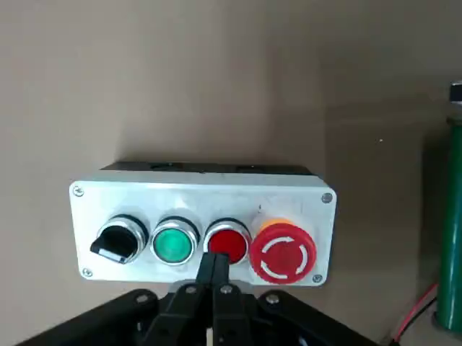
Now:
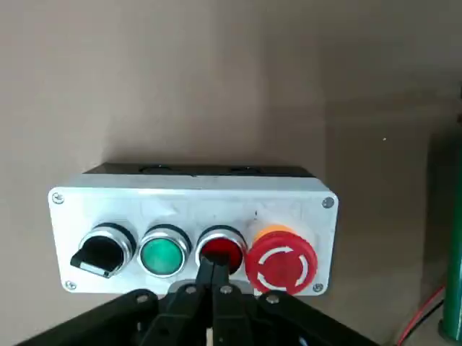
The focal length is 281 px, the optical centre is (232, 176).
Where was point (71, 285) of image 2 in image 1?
[88, 272]
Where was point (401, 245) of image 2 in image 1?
[397, 242]
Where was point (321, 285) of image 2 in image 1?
[320, 276]
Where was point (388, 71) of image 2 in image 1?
[384, 76]
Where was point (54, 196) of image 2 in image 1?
[75, 189]
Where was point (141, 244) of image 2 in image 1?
[153, 234]
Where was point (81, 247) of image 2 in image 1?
[99, 235]
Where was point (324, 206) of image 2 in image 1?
[323, 201]
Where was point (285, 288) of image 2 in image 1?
[286, 276]
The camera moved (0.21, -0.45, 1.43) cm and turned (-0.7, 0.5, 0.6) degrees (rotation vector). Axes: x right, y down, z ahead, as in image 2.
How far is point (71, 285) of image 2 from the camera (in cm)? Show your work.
Match in image 1: (88, 272)
Lens distortion: small
Without the rotation = (88, 272) rotated by (0.7, -0.5, -0.6) degrees = (86, 270)
Disparity in x = 86 - 71 = 15 px
Pixels from centre = 86 - 232 = -146 px
Depth = (focal length · move right - pixels from centre · move ahead) / disparity = (281 · 0.21 - (-146) · 1.43) / 15 = (59.01 - (-208.78)) / 15 = 267.79 / 15 = 17.9 cm
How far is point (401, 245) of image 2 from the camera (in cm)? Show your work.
Match in image 1: (397, 242)
Lens distortion: small
Without the rotation = (397, 242) rotated by (0.7, -0.5, -0.6) degrees = (394, 236)
Disparity in y = 236 - 245 = -9 px, too small to triangulate
Estimated depth ≈ 24.2 cm
